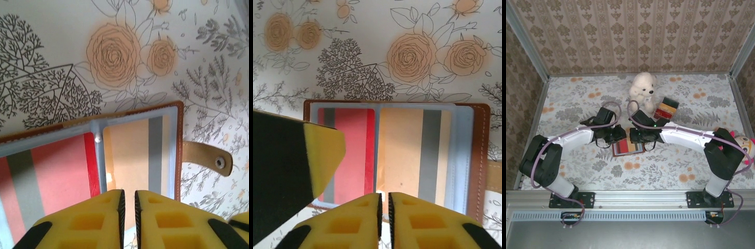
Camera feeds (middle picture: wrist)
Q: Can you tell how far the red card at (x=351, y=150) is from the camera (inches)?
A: 6.8 in
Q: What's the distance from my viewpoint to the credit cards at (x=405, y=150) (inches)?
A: 6.1 in
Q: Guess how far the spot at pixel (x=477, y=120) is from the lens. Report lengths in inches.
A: 5.4 in
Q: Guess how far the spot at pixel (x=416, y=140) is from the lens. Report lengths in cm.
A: 15.2 cm
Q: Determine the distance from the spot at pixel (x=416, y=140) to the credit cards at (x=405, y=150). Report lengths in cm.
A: 1.2 cm
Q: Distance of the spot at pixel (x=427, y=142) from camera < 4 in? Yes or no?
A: no
